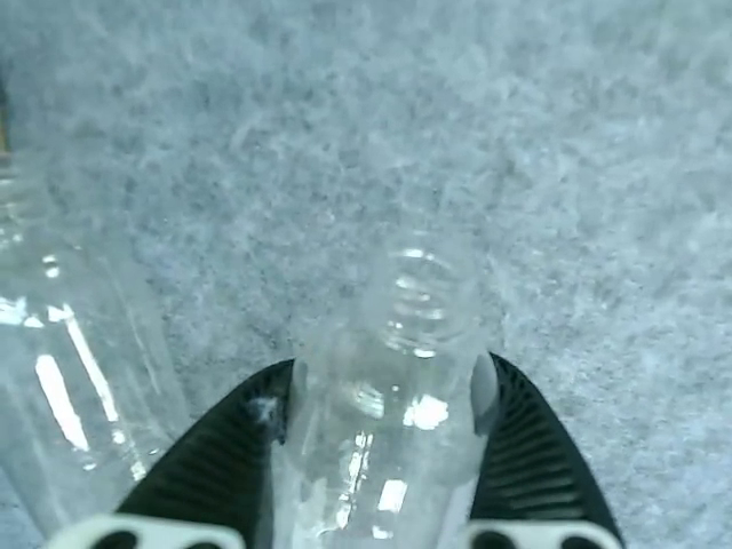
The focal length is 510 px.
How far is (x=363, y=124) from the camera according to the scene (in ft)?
0.349

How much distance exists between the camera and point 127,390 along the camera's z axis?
0.149 metres

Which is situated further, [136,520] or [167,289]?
[167,289]

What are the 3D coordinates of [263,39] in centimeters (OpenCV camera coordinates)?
(-2.2, -4.6, 10.1)

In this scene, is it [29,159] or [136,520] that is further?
[29,159]

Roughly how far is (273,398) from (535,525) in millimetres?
55

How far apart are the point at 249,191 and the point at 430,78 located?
46 millimetres

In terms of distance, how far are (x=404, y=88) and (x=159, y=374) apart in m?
0.102

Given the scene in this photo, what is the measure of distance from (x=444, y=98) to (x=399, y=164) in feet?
0.052

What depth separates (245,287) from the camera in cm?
12.9

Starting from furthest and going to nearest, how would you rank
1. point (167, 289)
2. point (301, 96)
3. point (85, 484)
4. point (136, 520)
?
point (85, 484), point (167, 289), point (301, 96), point (136, 520)

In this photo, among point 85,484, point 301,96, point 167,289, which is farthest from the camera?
point 85,484

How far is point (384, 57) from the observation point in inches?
3.94

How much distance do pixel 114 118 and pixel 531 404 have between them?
0.348ft

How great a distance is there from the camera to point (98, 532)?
7.0 centimetres

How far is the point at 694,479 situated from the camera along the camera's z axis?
14.4 centimetres

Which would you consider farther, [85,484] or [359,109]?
[85,484]

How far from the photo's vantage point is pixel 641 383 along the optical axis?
0.429ft

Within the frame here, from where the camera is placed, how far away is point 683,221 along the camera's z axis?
0.110 meters

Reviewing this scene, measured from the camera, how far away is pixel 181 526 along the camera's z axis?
7.5 centimetres

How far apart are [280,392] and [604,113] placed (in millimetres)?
86

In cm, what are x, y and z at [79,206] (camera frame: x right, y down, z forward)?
(-7.1, -1.6, 12.2)

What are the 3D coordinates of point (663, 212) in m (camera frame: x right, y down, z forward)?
(0.060, -0.013, 0.109)
